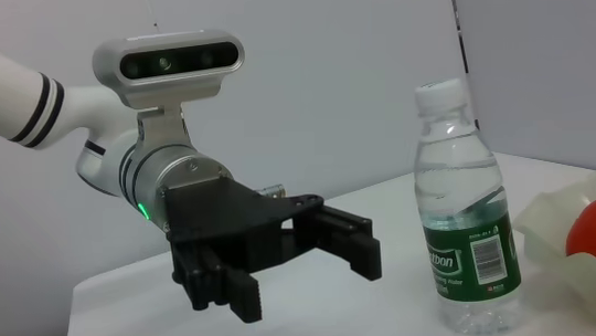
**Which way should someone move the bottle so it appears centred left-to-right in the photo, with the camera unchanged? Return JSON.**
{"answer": "left"}

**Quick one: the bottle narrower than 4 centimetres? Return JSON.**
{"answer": false}

